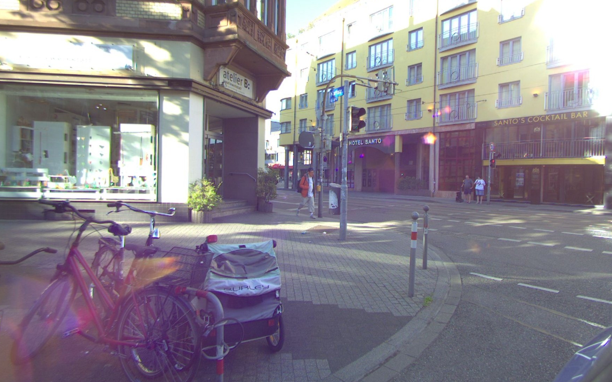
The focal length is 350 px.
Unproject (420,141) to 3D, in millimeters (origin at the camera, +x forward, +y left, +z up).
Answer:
(29868, -9860, 4084)

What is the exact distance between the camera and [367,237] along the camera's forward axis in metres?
8.33

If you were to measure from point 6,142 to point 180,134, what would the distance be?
186 inches

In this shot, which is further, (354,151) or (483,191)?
(354,151)

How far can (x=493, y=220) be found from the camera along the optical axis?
11.9 m

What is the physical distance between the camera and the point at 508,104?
22579mm

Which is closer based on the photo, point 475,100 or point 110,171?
point 110,171

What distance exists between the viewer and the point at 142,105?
11.5 m

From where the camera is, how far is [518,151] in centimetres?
2254

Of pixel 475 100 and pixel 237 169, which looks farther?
pixel 475 100

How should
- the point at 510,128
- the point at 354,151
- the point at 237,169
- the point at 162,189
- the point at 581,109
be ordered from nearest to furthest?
the point at 162,189 < the point at 237,169 < the point at 581,109 < the point at 510,128 < the point at 354,151

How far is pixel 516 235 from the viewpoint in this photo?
8.93m

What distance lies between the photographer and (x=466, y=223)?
427 inches

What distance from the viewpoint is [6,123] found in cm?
911

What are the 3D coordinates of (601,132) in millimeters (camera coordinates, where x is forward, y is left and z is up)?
(19334, -16501, 3136)

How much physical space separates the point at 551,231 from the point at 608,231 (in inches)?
68.7

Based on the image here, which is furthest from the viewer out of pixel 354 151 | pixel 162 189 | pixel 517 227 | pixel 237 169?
pixel 354 151

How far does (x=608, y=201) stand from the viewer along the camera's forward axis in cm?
1878

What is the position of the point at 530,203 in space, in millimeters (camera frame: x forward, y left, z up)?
(20884, -13433, -729)

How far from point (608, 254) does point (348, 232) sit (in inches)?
205

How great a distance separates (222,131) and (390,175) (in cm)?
3658

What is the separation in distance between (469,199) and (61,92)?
2270 centimetres

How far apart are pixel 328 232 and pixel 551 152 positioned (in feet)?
62.2
